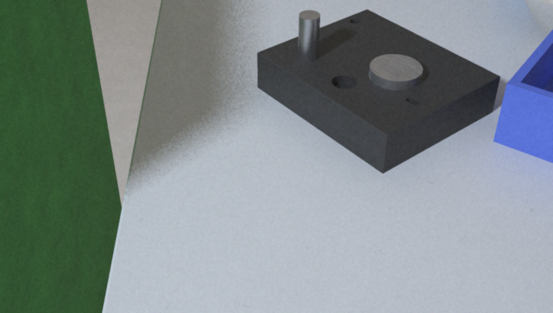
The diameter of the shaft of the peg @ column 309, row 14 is 15 mm.
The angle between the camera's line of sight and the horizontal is 38°.
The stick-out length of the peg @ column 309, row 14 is 34 mm.
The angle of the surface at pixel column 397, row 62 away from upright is 90°.
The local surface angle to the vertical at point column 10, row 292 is 0°.
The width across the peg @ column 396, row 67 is 38 mm.
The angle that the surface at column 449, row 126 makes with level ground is 90°.
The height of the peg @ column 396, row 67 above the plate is 7 mm.
